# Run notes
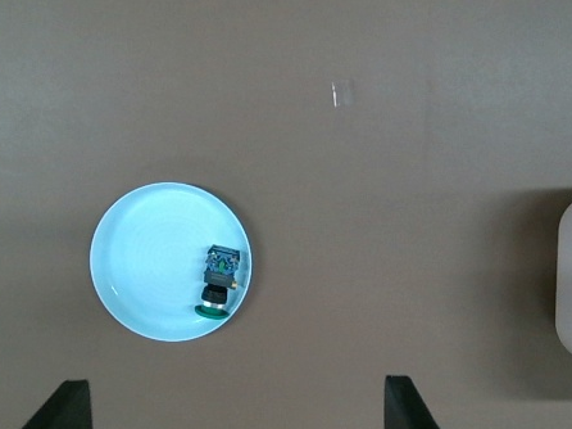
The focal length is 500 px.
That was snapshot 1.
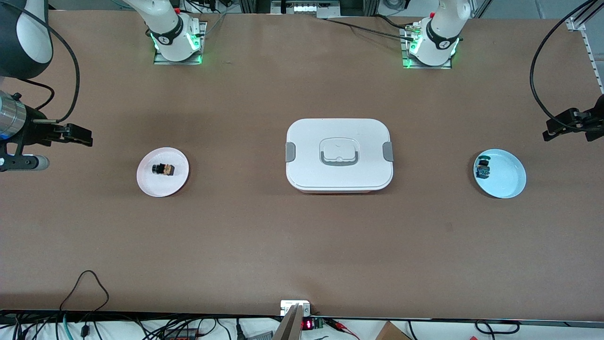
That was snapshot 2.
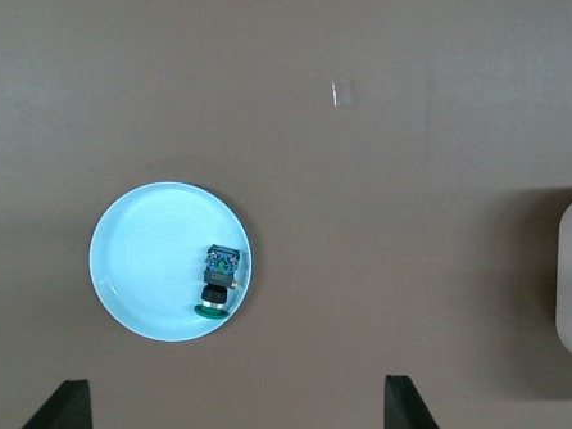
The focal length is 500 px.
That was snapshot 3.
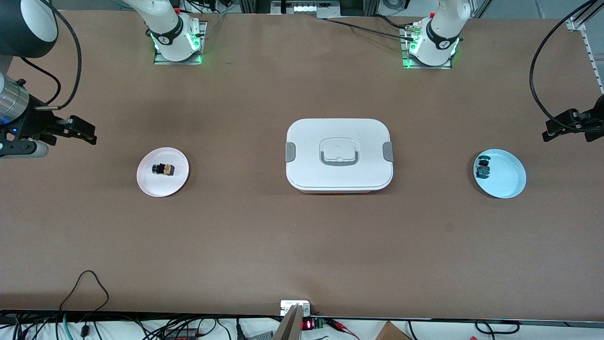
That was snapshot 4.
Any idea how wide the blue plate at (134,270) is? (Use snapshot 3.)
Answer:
0.187 meters
